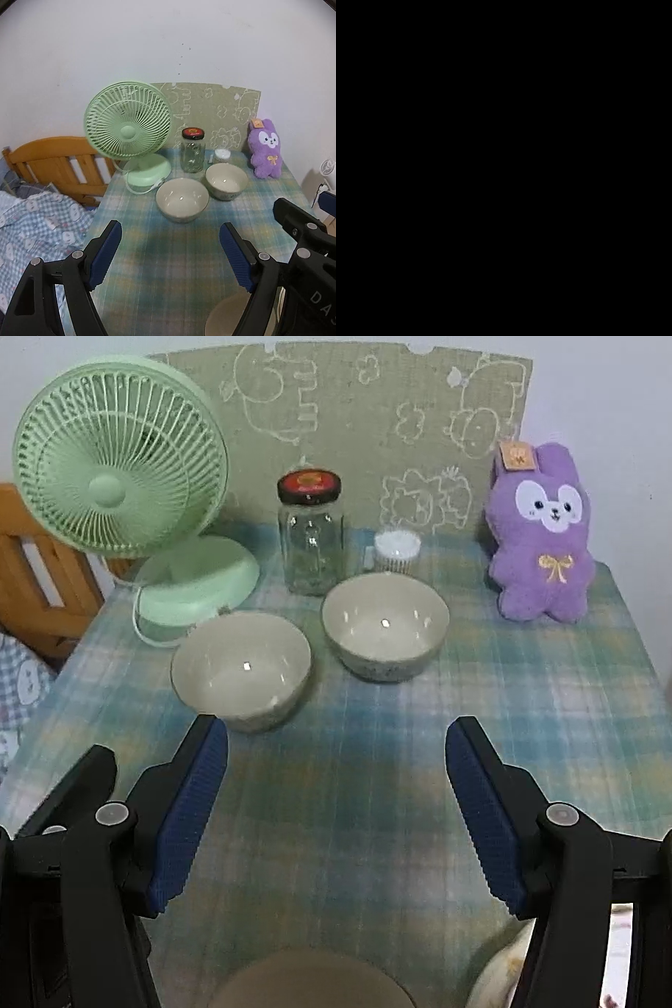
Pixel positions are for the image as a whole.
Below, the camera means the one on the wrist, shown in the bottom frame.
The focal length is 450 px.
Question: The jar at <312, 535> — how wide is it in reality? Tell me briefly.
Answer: Something like 2.9 inches.

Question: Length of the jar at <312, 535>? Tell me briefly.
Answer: It's 6.0 inches long.

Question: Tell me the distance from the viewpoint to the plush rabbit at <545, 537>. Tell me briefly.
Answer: Close to 18.8 inches.

